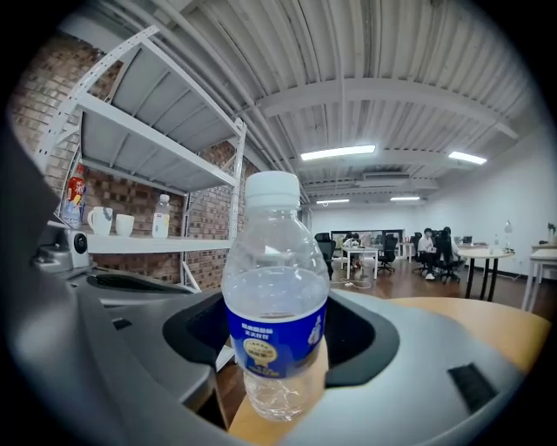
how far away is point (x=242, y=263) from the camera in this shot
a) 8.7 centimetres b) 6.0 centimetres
a
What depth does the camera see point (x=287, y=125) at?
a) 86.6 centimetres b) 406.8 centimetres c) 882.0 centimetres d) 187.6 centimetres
d
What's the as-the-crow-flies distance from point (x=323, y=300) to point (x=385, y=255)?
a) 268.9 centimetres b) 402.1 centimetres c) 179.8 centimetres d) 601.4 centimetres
b
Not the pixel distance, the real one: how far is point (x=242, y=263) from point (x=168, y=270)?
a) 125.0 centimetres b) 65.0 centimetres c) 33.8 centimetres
a
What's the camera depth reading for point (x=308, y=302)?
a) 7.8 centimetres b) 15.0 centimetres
a
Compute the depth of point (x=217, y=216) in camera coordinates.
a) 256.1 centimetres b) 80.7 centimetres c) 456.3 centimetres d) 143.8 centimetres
d
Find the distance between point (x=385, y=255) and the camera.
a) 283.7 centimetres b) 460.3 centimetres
a
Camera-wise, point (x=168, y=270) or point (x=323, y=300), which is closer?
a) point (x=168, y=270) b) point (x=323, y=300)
b
